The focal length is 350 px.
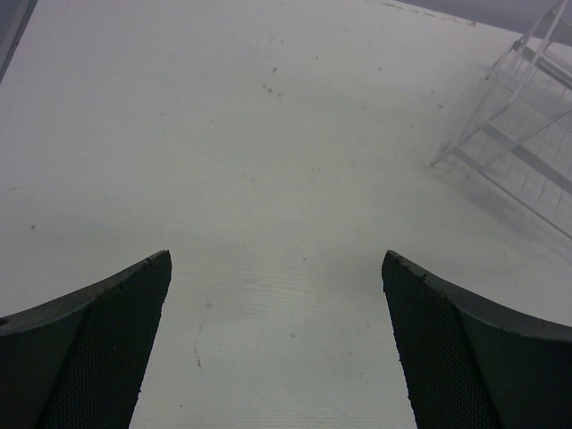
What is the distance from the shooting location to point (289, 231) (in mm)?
403

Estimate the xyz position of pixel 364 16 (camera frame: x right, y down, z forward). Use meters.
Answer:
(0.117, -0.323, 0.555)

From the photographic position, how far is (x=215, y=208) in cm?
39.3

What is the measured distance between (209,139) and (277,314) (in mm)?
219

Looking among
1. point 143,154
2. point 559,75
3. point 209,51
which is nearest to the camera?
point 143,154

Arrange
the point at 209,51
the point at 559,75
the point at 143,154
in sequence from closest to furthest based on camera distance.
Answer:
the point at 143,154, the point at 209,51, the point at 559,75

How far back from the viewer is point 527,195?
499 millimetres

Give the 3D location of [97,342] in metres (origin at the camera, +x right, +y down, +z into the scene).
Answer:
(-0.054, 0.035, 0.096)

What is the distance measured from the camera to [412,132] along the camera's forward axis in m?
0.494

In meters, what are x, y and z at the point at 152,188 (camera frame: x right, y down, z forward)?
(-0.154, -0.032, 0.385)

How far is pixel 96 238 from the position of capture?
0.355 metres

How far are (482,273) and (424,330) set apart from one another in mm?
396

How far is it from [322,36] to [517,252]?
0.414 metres

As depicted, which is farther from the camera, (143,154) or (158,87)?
(158,87)

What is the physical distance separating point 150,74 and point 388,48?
0.356 m

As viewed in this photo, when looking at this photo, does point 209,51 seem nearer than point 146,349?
No

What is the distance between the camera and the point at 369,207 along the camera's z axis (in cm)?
43.6

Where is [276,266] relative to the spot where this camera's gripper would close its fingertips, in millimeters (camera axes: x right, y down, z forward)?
(-8, 30, 237)

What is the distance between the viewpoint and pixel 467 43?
1.932 ft

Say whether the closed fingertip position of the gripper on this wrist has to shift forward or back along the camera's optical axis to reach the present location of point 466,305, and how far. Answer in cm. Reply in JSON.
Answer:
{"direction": "back", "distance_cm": 6.1}

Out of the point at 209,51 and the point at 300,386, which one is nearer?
the point at 300,386

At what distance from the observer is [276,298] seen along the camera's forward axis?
0.373 m

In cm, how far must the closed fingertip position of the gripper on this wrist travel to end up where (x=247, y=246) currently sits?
24.1

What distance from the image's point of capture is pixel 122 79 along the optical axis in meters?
0.424

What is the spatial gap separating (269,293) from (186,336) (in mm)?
93

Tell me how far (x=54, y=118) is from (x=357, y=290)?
393 mm

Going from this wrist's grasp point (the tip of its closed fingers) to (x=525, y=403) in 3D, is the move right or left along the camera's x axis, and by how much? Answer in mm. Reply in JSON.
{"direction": "right", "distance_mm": 49}
